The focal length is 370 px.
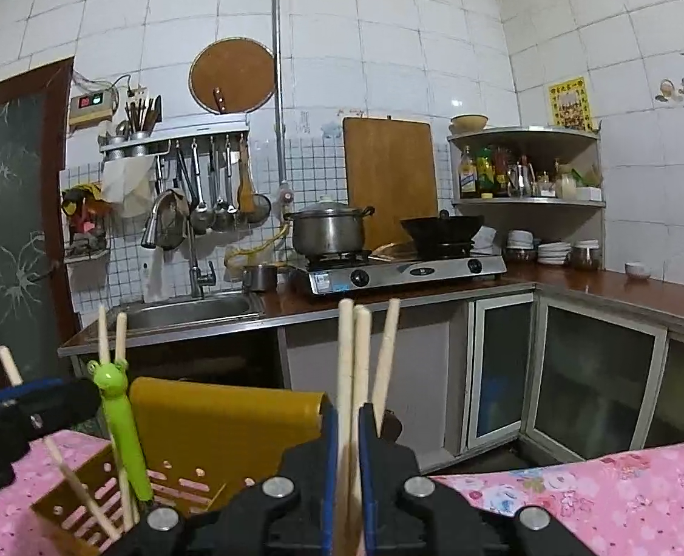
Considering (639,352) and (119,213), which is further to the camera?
(119,213)

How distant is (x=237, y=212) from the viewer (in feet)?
4.442

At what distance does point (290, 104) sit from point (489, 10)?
1.468m

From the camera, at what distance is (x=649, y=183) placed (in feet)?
3.783

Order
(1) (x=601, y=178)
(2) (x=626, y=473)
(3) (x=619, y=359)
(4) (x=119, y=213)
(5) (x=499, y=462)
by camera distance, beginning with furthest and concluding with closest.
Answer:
(1) (x=601, y=178), (5) (x=499, y=462), (4) (x=119, y=213), (3) (x=619, y=359), (2) (x=626, y=473)

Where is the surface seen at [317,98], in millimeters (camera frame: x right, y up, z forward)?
(-108, 781, 1492)

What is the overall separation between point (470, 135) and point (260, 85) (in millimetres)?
958

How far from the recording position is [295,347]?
3.301ft

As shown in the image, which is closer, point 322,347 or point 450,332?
point 322,347

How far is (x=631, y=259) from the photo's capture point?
1.296 metres

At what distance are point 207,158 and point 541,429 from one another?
1.666 m

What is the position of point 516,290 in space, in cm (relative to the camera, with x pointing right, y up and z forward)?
(60.3, -3.1, 119.4)

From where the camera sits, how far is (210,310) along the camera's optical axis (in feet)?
3.593

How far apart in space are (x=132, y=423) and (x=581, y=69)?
208.3 centimetres

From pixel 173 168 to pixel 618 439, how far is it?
72.81 inches

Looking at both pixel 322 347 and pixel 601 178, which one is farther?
pixel 601 178

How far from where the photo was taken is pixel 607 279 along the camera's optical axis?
4.000 ft

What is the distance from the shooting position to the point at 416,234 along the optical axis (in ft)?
4.408

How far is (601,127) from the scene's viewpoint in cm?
134.5

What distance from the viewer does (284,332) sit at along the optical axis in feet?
3.181

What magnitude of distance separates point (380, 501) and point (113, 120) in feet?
5.371

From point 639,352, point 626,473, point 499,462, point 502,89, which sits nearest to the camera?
point 626,473

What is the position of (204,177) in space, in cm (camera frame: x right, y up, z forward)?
(-51.8, 39.2, 132.4)
